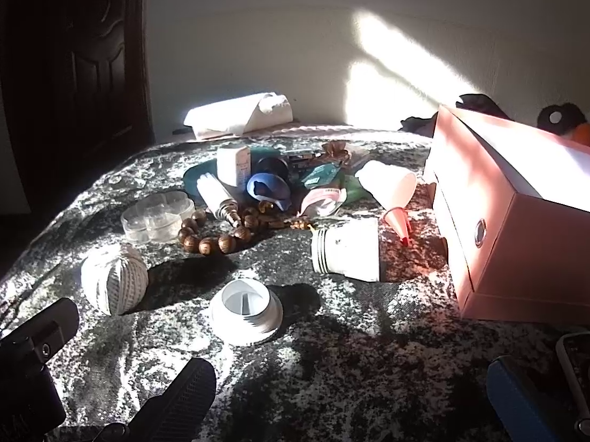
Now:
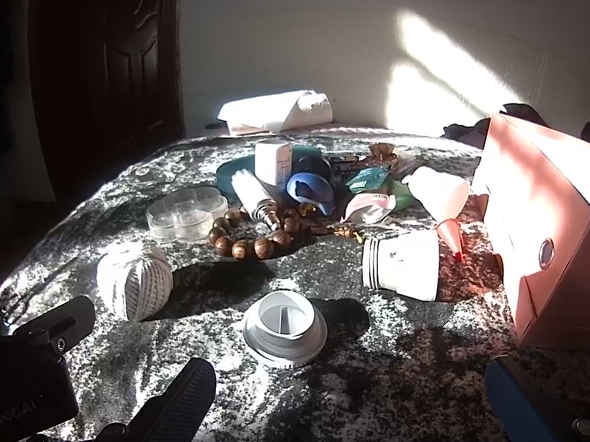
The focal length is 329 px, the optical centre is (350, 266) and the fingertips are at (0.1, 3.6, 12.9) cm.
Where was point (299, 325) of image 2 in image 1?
[257, 308]
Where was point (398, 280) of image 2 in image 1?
[343, 264]
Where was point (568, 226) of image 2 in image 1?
[496, 207]
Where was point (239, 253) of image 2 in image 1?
[205, 249]
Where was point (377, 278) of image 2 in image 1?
[325, 264]
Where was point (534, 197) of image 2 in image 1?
[471, 183]
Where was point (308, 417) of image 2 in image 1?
[267, 385]
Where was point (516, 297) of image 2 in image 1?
[459, 275]
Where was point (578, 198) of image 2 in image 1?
[504, 182]
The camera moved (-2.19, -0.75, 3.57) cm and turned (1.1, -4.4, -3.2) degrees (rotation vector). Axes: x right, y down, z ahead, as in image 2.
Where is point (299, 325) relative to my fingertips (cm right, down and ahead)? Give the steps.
Match in image 1: (257, 308)
Lens distortion: too large to triangulate
Depth by eye ≈ 24.1 cm
Right of the camera = (x - centre x) · depth / focal length = (299 - 350) · 24.1 / 329 = -3.7 cm
Down from the camera = (y - centre y) · depth / focal length = (325 - 266) · 24.1 / 329 = 4.3 cm
Offset = (right, down, depth) - fingertips = (-3.7, 4.3, 24.1) - (0.1, 3.6, 12.9) = (-3.8, 0.7, 11.2) cm
Between the fingers? no
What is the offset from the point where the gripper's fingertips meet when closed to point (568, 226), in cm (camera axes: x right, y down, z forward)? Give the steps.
Match in image 1: (496, 207)
Lens distortion: too large to triangulate
Depth by eye ≈ 21.0 cm
Right of the camera ≈ 16.6 cm
Down from the camera ≈ -3.1 cm
Offset = (right, down, depth) - fingertips = (16.6, -3.1, 21.0) - (0.1, 3.6, 12.9) = (16.5, -6.7, 8.1) cm
Between the fingers? no
